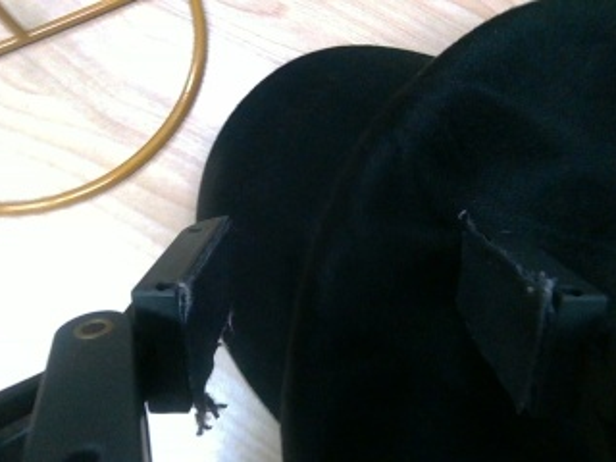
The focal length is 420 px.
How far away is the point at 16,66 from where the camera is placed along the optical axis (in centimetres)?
18.1

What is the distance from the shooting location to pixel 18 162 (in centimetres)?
17.3

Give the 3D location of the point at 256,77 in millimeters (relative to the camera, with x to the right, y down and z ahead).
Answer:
(-23, -70, 190)

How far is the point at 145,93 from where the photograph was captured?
18.4cm

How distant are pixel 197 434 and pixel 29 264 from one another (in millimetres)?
95

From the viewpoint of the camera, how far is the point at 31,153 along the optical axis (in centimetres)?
17.4

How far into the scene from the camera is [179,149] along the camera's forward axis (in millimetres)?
180

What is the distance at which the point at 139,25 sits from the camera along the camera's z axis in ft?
0.620

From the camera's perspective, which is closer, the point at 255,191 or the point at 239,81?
the point at 255,191

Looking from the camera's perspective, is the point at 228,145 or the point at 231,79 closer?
the point at 228,145

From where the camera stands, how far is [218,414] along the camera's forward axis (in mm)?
156

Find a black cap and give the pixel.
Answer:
(572,145)

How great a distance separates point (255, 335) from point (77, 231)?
0.085 metres

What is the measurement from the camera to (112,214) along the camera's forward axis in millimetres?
173

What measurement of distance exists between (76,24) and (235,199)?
0.376 feet

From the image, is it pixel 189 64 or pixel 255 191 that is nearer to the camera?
pixel 255 191

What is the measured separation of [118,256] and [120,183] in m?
0.031

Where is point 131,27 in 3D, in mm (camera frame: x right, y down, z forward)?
(-80, -93, 189)
